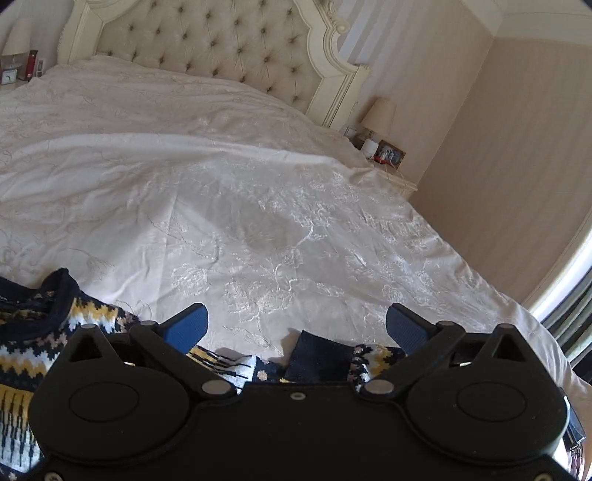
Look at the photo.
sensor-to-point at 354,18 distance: 126.3cm.
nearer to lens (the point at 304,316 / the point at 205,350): The point at 205,350.
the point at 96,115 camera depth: 62.5cm.
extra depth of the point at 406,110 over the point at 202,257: 136.5cm.
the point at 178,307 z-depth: 29.6cm.
